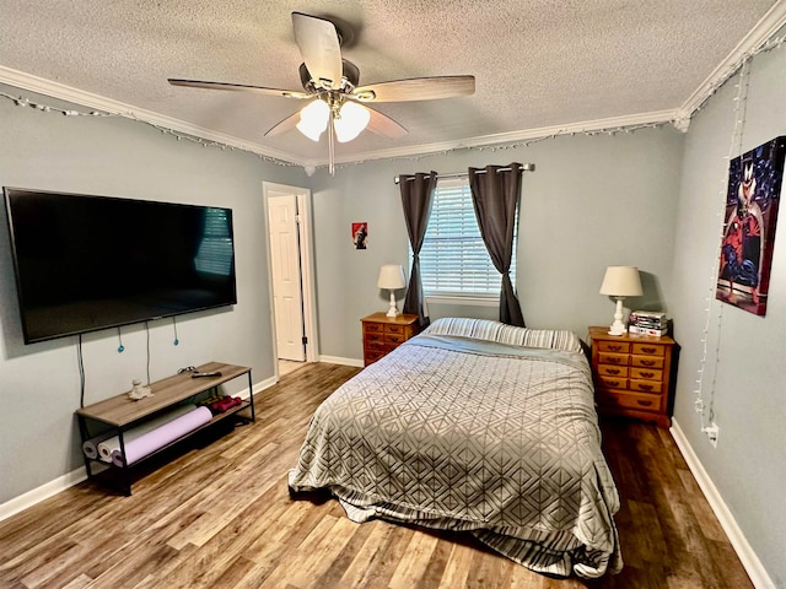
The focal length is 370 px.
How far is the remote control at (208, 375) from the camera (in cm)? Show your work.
Opposite edges: (191, 375), (222, 375)
Physical span parallel to the image plane ≈ 24.6 cm
Span in the image = 222 - 191 = 31 px
Depth = focal length * physical span / span in the image = 370 * 24.6 / 31 = 293.6 cm
